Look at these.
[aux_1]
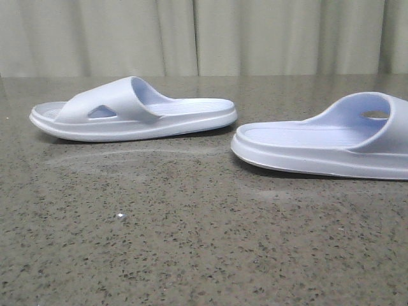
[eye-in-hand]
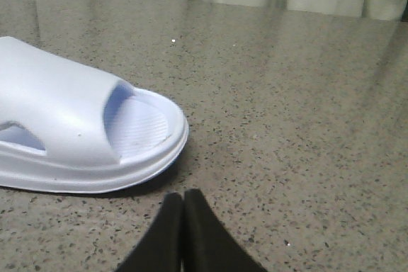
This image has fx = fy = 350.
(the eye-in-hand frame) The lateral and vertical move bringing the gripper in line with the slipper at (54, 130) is 6.6 cm left and 0.5 cm up.
